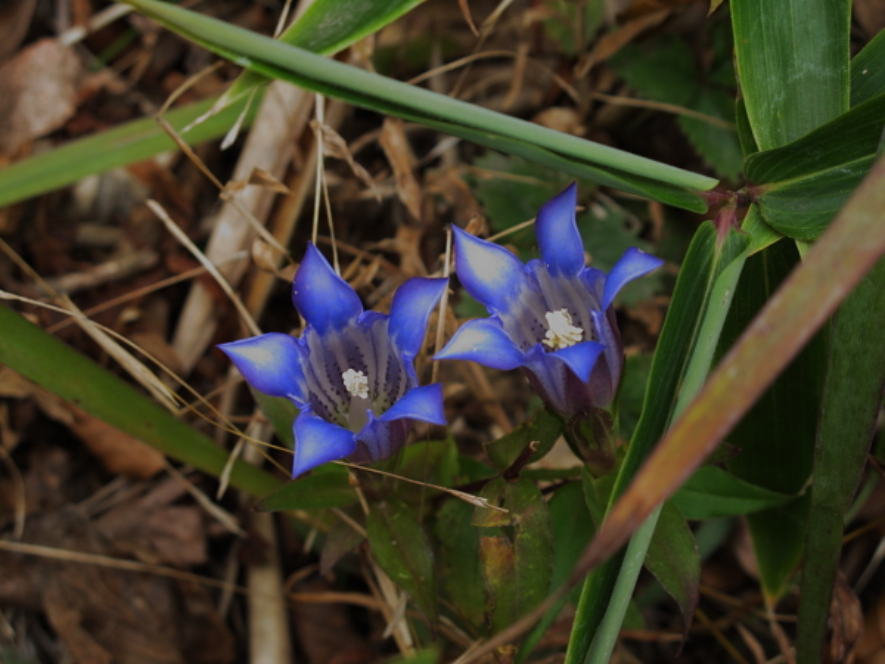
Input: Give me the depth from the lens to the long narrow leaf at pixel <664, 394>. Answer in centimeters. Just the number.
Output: 25.8
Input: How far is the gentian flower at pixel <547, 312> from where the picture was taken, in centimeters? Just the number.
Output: 28.3
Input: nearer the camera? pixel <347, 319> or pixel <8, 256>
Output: pixel <347, 319>
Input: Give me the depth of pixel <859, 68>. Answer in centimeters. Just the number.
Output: 27.8
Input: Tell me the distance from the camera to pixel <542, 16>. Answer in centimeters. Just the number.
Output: 36.6
